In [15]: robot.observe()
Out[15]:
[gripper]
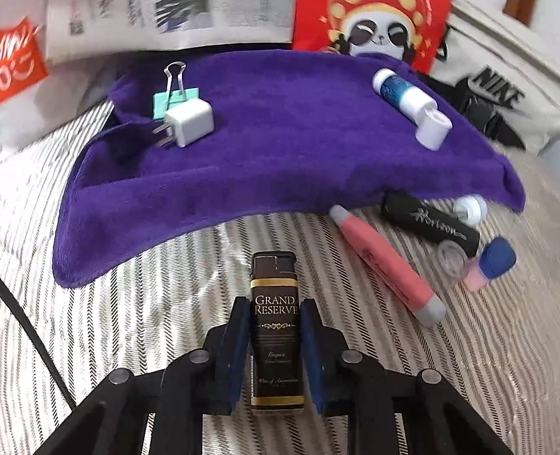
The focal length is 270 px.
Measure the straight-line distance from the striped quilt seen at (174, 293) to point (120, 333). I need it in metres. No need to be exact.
Approx. 0.04 m
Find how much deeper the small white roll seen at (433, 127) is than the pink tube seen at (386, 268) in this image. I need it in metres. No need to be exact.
Approx. 0.07 m
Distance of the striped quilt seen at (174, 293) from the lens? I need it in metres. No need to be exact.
Approx. 0.13 m
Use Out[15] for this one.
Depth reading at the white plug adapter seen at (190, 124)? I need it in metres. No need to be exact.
Approx. 0.18 m
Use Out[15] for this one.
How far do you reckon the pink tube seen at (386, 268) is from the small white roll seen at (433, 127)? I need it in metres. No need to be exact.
Approx. 0.16 m
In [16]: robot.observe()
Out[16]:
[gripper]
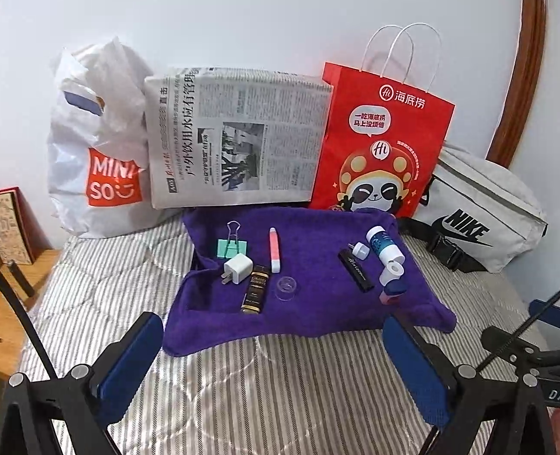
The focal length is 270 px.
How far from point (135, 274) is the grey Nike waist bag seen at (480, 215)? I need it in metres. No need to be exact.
Approx. 0.61 m
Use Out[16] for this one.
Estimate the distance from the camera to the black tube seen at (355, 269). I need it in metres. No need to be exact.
Approx. 0.38 m
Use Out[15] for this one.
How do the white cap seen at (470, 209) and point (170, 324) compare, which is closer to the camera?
Point (170, 324)
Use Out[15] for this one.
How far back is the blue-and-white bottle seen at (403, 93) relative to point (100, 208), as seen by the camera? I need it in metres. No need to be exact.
Approx. 0.12 m
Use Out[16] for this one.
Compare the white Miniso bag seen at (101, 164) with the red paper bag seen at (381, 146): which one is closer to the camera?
The white Miniso bag
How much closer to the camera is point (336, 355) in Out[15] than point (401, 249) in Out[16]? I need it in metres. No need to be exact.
0.33 m
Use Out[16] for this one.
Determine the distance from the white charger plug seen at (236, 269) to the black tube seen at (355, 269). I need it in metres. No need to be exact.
Approx. 0.17 m
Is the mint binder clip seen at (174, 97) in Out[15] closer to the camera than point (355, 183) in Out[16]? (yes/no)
Yes
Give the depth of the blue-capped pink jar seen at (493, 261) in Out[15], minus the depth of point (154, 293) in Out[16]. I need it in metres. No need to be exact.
-0.20 m
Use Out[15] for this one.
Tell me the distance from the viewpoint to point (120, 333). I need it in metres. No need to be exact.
Approx. 0.11 m
